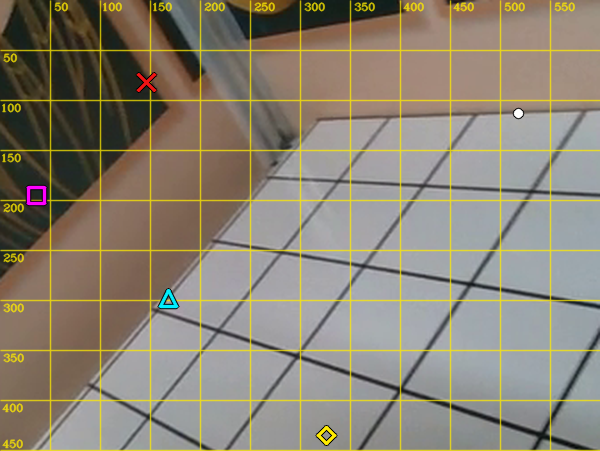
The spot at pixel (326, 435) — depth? 19.1 in
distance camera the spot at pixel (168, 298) 27.8 in
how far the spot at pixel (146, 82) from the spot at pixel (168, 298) 9.5 in
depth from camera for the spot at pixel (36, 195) 27.0 in
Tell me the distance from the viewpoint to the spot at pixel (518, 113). 26.5 in
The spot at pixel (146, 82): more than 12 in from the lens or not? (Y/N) Y
